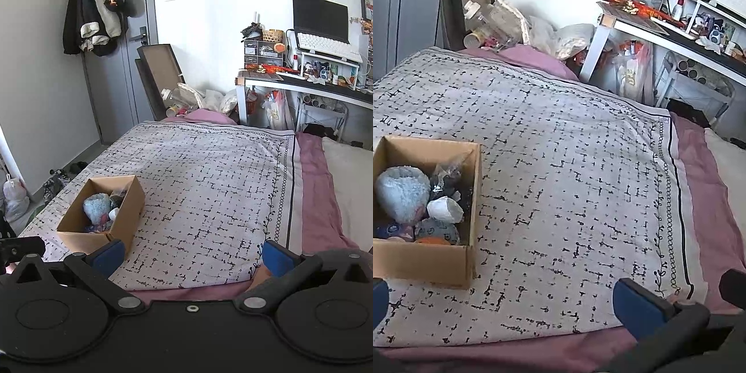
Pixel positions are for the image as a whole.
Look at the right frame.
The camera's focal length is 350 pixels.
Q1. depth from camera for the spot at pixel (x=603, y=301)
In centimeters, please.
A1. 44.5cm

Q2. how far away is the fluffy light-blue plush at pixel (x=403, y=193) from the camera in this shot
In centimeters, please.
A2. 41.4cm

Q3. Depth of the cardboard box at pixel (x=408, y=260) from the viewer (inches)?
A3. 13.8in

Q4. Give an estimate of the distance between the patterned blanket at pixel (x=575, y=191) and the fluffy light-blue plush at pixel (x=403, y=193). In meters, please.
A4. 0.297m

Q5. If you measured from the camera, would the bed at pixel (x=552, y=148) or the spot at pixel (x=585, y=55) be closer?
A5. The bed at pixel (x=552, y=148)

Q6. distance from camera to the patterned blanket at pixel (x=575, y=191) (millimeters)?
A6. 601mm

